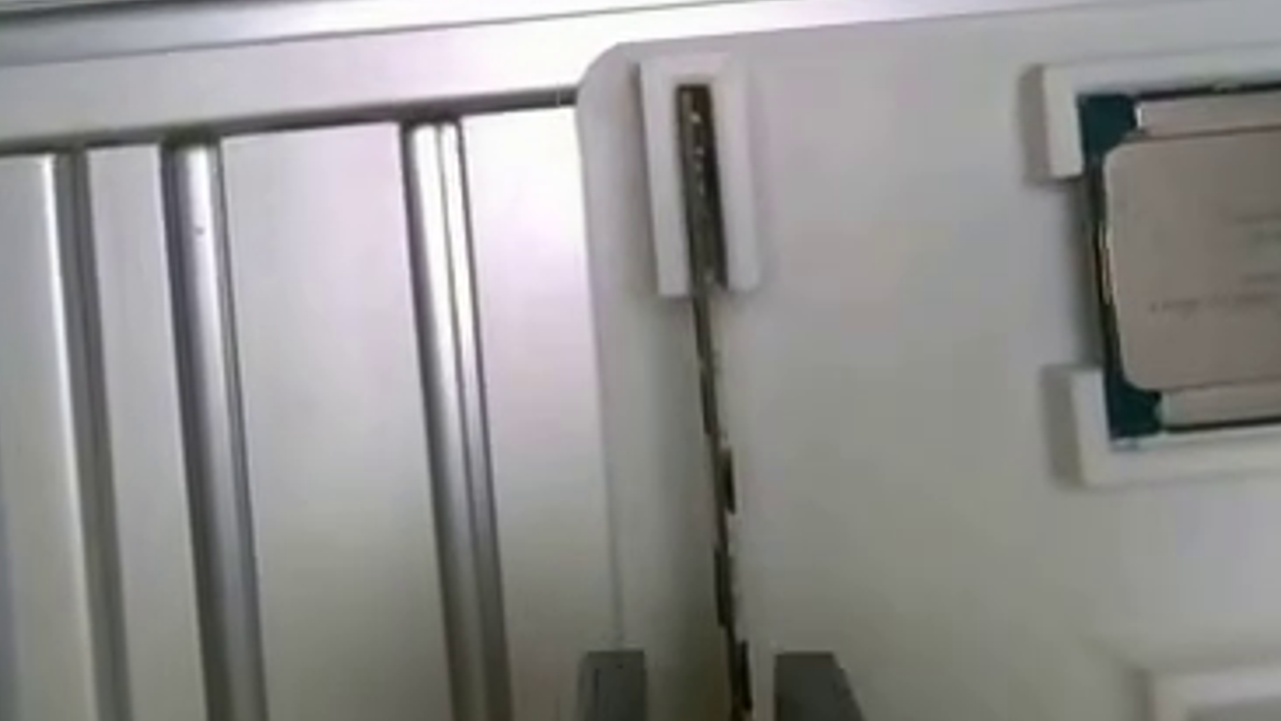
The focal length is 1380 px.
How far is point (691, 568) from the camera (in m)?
0.216
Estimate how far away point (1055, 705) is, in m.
0.214
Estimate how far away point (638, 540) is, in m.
0.217
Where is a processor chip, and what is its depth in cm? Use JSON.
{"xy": [1240, 267], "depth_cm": 20.4}
